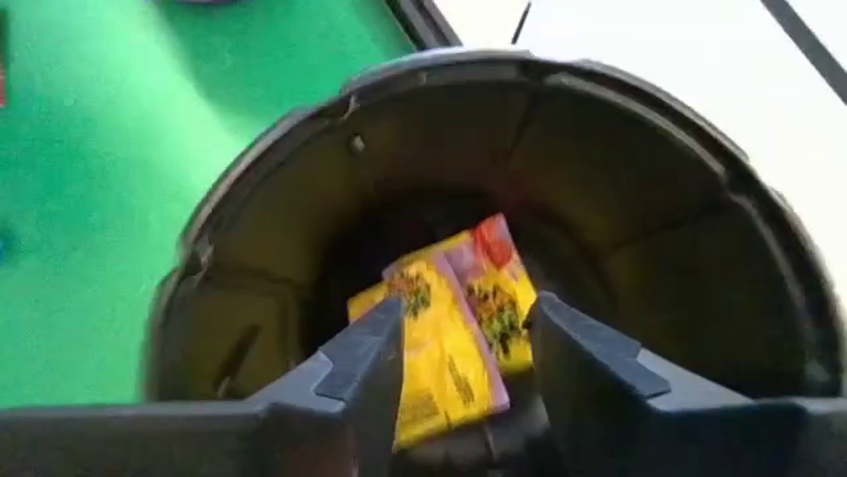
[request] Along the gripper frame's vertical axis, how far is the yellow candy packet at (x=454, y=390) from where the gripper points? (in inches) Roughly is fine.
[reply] Down 3 in.
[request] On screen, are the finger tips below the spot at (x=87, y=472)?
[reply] No.
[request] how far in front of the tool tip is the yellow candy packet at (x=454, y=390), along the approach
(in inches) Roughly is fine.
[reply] 3 in.
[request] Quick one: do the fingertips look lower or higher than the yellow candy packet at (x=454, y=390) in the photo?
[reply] Higher.
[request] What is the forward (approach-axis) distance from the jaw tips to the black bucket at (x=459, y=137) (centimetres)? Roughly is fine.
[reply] 7 cm.
